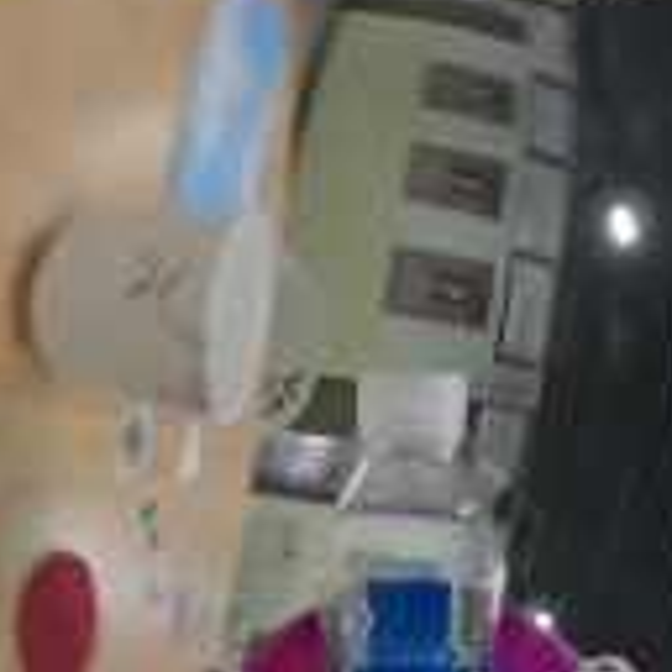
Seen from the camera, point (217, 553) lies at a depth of 64cm.
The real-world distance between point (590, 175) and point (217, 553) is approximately 391cm.
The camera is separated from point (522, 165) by 385cm.
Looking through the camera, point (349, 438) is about 432cm away.
